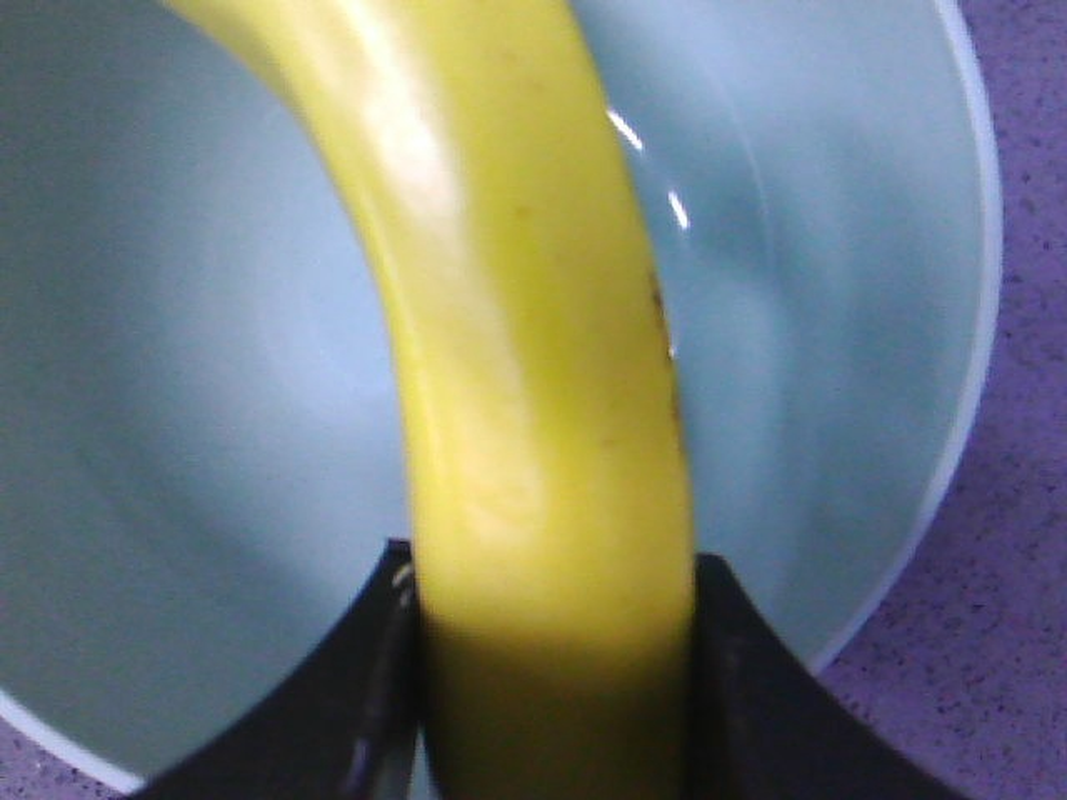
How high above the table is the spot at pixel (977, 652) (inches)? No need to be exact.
0
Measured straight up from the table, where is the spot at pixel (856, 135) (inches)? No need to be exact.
3
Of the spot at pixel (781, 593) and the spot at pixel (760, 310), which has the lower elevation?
spot at pixel (760, 310)
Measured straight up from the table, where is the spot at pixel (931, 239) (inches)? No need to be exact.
4
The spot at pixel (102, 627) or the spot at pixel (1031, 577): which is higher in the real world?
spot at pixel (102, 627)
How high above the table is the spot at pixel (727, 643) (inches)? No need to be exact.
6
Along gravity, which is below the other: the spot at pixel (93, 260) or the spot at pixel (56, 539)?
spot at pixel (93, 260)
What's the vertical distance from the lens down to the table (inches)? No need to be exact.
9
